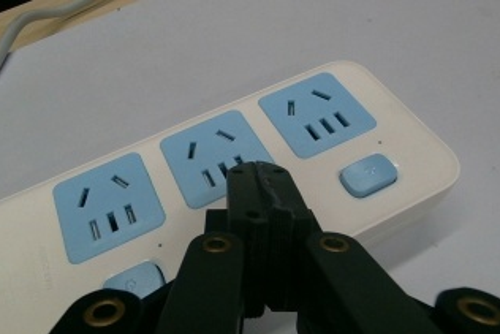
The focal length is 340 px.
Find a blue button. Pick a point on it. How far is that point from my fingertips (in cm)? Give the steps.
Where the fingertips would meet: at (262, 196), depth ≈ 11.2 cm
Blue button: at (369, 176), depth ≈ 11.3 cm
Forward = object depth - fingertip depth = 11.3 - 11.2 = 0.1 cm
Right of the fingertips ≈ 3.6 cm
Down from the fingertips ≈ -0.6 cm
Total distance = √(forward² + right² + down²) = √(0.1² + 3.6² + (-0.6)²) = 3.7 cm
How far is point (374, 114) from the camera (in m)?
0.127
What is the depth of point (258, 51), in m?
0.197
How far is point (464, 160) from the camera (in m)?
0.147
